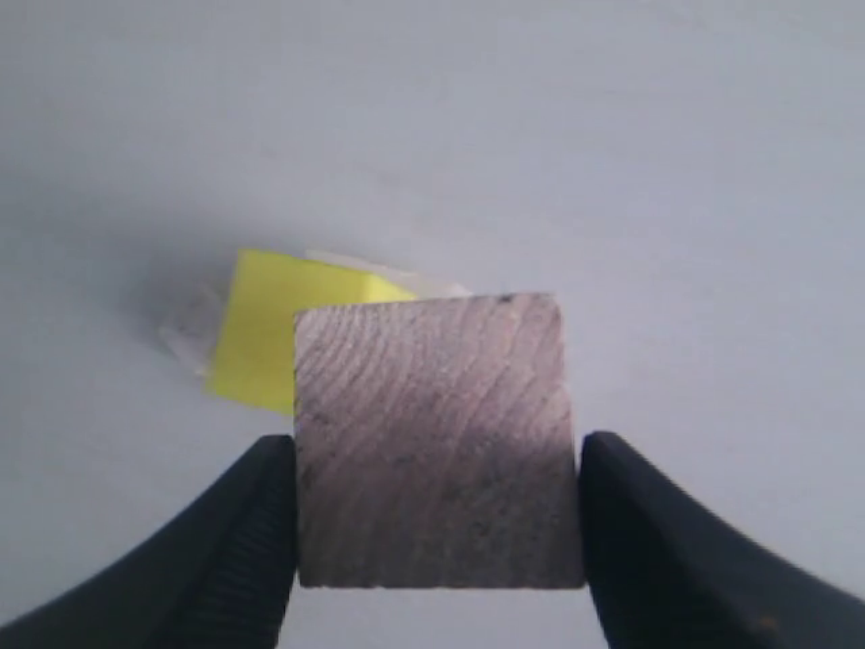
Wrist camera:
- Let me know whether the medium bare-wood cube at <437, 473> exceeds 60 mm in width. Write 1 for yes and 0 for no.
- 0
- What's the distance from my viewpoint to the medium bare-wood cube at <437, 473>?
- 10.0 cm from the camera.
